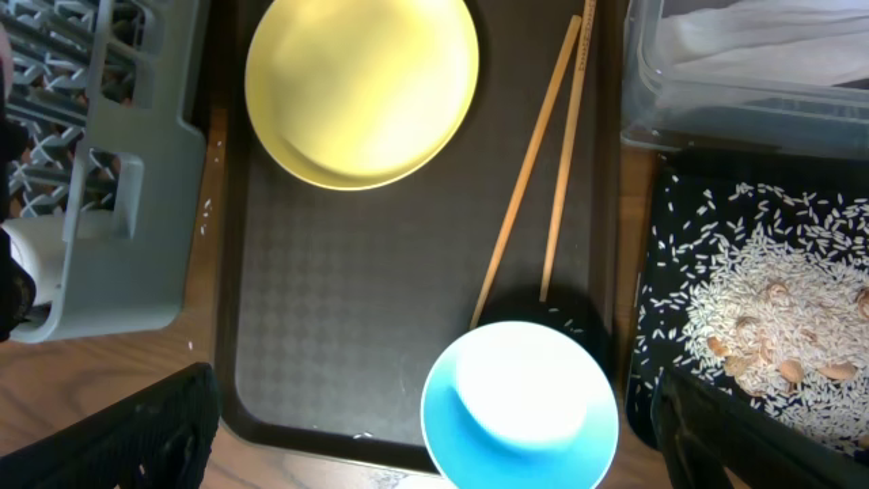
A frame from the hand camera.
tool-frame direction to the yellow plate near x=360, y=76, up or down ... up
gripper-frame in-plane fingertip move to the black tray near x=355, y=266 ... left 0.060m, then down 0.089m
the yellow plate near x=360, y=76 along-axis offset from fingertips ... 0.299m
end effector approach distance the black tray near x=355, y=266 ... 0.233m
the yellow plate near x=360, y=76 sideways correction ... left 0.058m
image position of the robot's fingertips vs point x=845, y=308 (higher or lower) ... lower
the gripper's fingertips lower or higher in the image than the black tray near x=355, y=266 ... lower
